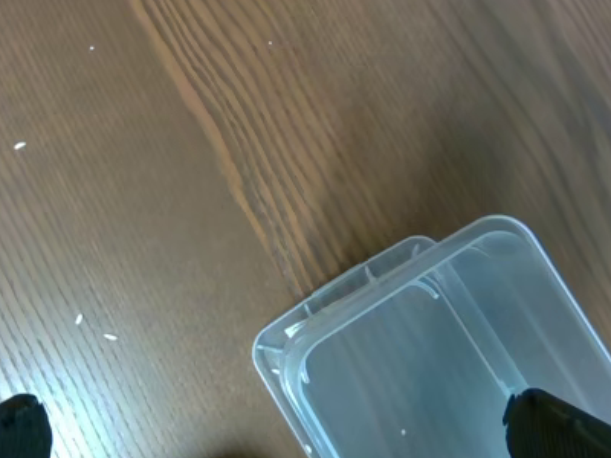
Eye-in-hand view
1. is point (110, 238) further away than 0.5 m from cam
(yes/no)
no
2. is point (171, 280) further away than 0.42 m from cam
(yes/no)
no
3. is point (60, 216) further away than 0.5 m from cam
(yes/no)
no
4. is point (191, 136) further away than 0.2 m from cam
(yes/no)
yes
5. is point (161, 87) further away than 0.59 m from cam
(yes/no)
no
